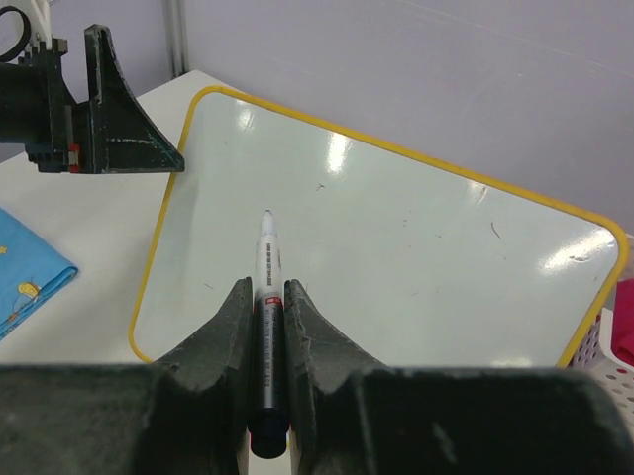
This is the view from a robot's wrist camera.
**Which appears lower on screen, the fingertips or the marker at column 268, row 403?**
The marker at column 268, row 403.

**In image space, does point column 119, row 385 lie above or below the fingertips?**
Below.

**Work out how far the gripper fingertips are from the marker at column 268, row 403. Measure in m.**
0.058 metres.

